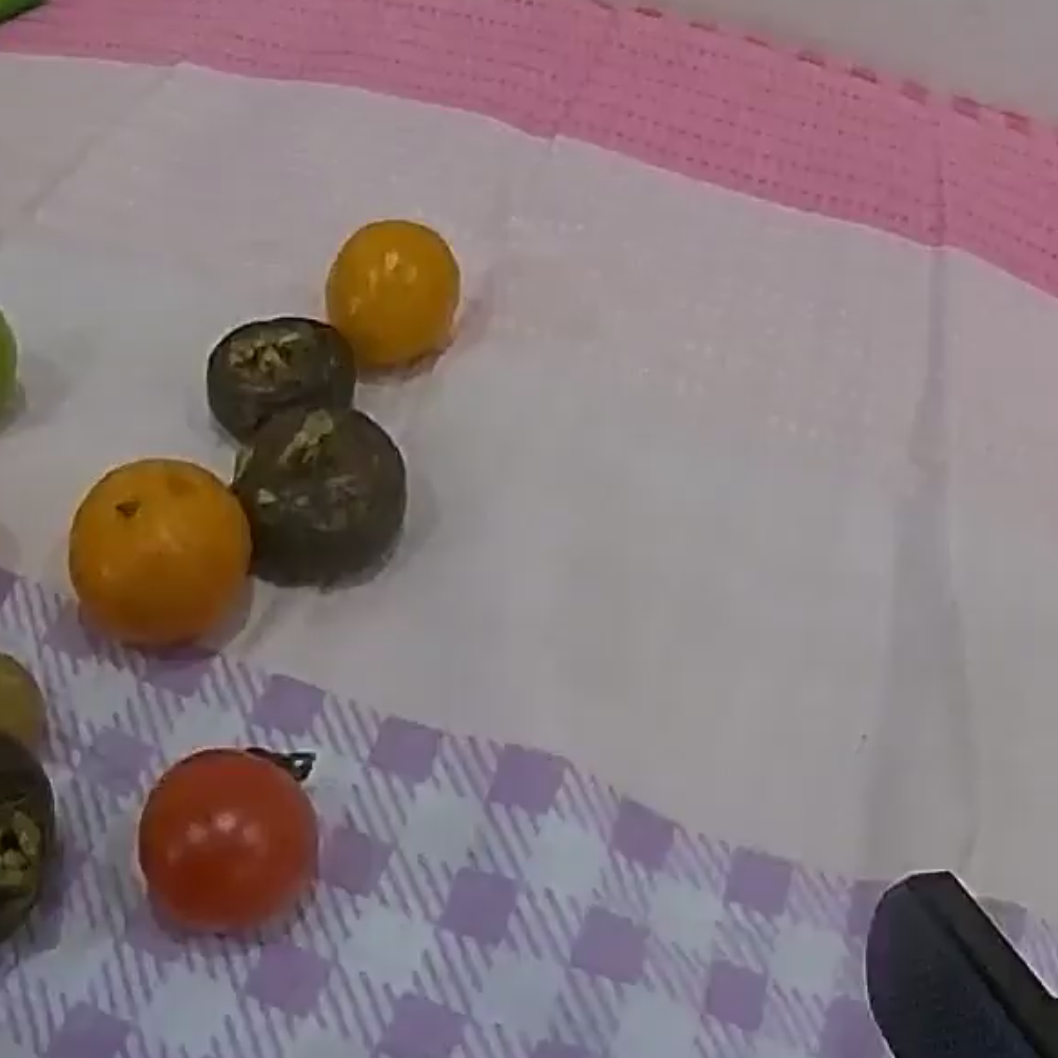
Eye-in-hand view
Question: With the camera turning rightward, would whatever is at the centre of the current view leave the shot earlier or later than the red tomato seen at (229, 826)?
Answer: later

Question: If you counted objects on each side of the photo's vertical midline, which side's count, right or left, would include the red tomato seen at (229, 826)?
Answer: left

